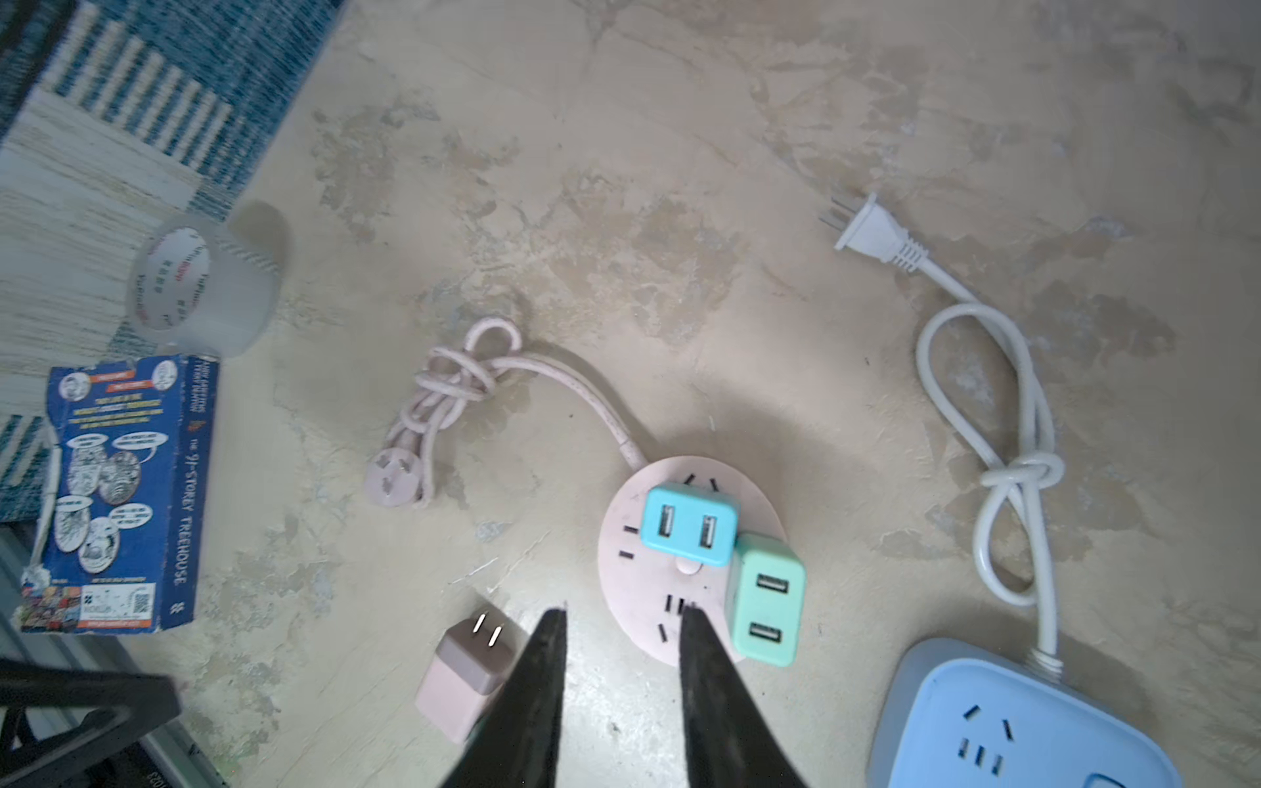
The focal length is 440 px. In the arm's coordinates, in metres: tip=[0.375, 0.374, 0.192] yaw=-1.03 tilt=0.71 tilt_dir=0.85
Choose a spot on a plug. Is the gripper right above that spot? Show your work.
Plug: at (768, 572)
Going straight down, the gripper lands at: (677, 565)
Gap right in the image ~ 0.037 m
Gap up in the image ~ -0.001 m
Image right, in the arm's axes = (cos(yaw), sin(yaw)) = (cos(-1.03), sin(-1.03)) = (0.515, -0.857)
Image up, in the arm's axes = (-sin(yaw), cos(yaw)) = (0.857, 0.515)
Move = gap right * image right + gap up * image up = 0.037 * (0.515, -0.857) + (-0.001) * (0.857, 0.515) = (0.018, -0.032) m
New position = tip + move = (0.375, 0.374) + (0.018, -0.032) = (0.393, 0.342) m
Distance to move = sqrt(0.018**2 + (-0.032)**2) = 0.037 m
Lined up (within 0.02 m)? 0.037 >= 0.02, so no
